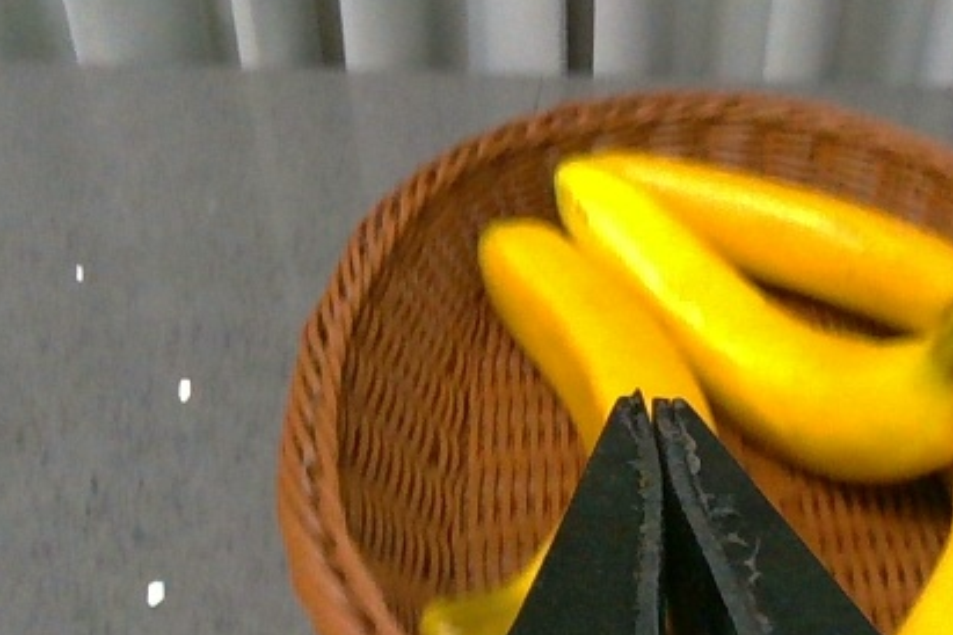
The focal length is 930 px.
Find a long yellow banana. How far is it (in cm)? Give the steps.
Position in the image: (791, 235)
Endpoints: (772, 283), (806, 187)
Size in pixels = √((806 - 772)² + (283 - 187)²) = 102 px
True size ≈ 4.1 cm
Depth = focal length × true size / size in pixels = 930 × 4.1 / 102 = 37.4 cm
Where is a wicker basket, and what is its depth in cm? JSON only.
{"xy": [432, 460], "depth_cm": 29.2}
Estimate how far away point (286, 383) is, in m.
0.351
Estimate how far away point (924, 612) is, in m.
0.210
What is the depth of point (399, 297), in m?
0.320
